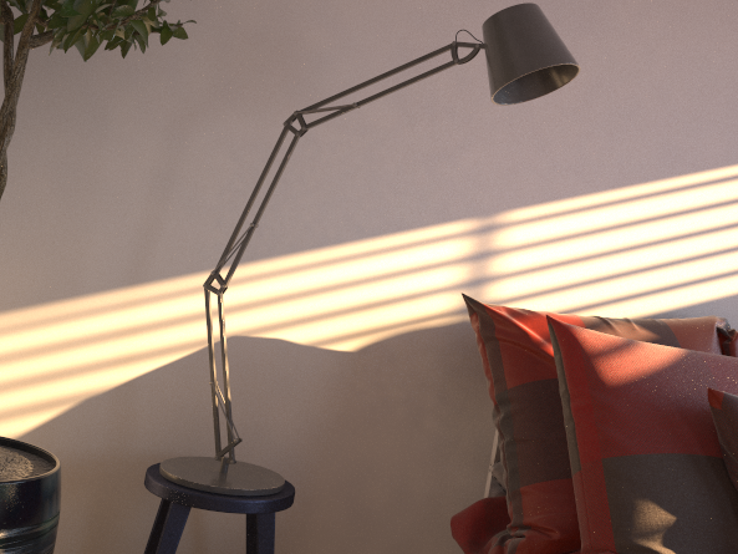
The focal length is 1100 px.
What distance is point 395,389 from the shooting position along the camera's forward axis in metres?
2.87

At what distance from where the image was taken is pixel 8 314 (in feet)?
8.73

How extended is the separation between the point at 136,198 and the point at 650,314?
140 centimetres

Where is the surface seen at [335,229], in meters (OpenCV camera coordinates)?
(-0.08, -0.12, 2.80)

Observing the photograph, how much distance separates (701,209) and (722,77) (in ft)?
1.21

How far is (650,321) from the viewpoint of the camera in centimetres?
278

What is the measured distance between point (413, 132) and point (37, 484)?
1293 millimetres

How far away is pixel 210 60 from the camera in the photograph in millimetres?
2710

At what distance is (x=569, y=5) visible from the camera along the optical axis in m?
2.89

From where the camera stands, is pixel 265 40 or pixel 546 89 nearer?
pixel 546 89

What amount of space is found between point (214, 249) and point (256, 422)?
0.45 metres

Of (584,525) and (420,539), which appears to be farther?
(420,539)

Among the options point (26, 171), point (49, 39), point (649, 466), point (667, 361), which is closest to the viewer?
point (49, 39)

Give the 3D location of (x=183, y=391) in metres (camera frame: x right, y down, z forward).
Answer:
(-0.45, 0.28, 2.76)

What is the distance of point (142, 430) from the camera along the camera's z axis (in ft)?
9.00

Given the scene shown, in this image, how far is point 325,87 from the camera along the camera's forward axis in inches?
109

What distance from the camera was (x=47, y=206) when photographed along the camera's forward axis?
266cm

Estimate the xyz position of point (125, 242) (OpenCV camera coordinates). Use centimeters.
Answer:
(-59, -8, 270)

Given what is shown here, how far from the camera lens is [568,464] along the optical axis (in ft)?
8.08

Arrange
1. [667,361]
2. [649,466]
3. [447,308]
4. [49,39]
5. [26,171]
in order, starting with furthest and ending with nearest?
[447,308] → [26,171] → [667,361] → [649,466] → [49,39]

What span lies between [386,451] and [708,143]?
48.1 inches

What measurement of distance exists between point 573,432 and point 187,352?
0.98 meters

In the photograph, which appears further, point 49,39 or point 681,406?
point 681,406
